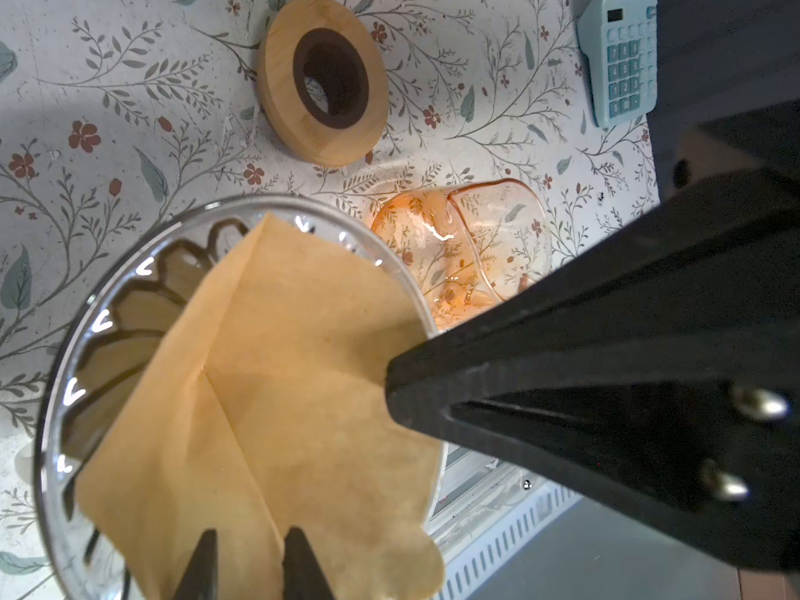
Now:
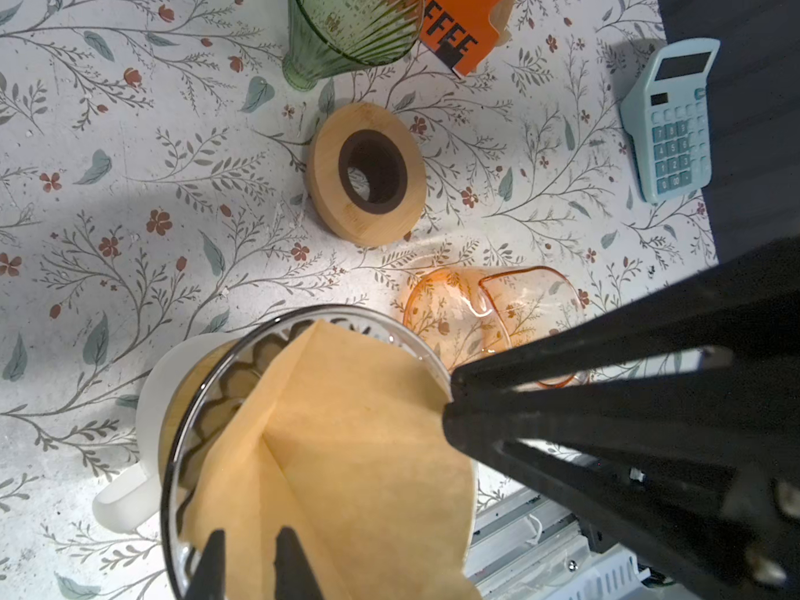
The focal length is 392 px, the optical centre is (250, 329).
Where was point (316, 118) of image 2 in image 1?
[266, 17]
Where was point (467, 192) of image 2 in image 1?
[430, 111]
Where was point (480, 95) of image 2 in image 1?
[442, 2]
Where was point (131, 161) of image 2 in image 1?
[43, 58]
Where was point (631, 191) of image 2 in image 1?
[585, 116]
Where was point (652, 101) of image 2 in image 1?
[609, 17]
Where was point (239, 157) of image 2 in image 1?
[178, 59]
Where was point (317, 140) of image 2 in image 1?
[267, 40]
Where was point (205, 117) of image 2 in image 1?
[132, 7]
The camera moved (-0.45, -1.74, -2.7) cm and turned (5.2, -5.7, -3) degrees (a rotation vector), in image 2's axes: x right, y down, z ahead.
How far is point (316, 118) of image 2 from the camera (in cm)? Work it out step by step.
Match in image 1: (266, 17)
Lens distortion: small, but non-square pixels can throw off triangulation
Estimated depth ≈ 30.8 cm
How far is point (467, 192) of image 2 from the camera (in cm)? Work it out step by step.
Match in image 1: (430, 111)
Lens distortion: small, but non-square pixels can throw off triangulation
Estimated depth ≈ 35.4 cm
